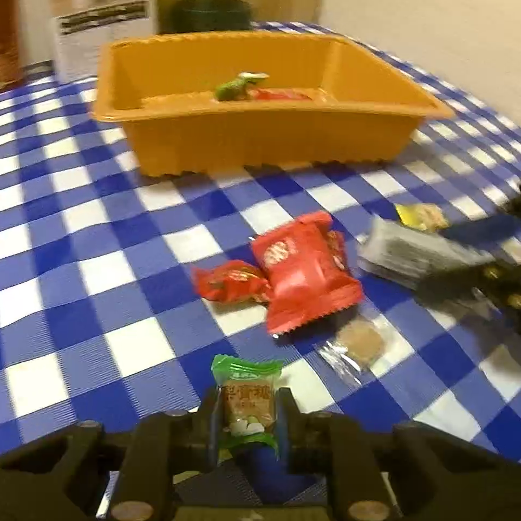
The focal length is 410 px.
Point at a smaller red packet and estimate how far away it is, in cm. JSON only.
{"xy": [229, 280], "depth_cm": 20.0}
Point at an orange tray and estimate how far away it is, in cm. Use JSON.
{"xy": [262, 112], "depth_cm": 24.8}
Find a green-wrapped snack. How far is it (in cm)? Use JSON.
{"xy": [247, 407], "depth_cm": 14.7}
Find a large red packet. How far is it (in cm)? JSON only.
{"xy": [305, 274], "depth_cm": 18.7}
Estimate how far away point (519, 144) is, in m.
0.41
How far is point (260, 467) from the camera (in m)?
0.16
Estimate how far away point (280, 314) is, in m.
0.19
